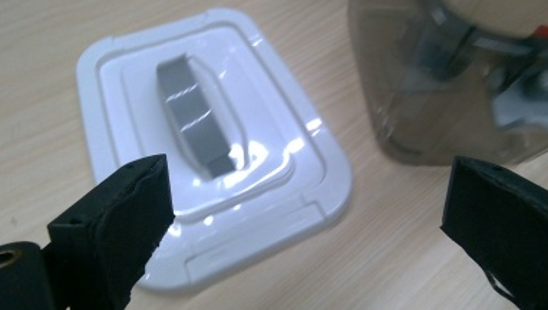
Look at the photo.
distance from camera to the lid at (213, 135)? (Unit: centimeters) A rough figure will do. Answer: 23
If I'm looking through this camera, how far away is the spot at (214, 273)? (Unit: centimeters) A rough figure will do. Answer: 19
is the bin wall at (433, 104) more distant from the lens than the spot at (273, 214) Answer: No
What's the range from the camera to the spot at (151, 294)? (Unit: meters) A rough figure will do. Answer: 0.19
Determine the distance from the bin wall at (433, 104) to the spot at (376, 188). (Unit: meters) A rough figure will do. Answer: 0.08
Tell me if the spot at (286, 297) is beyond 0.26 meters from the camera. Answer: No
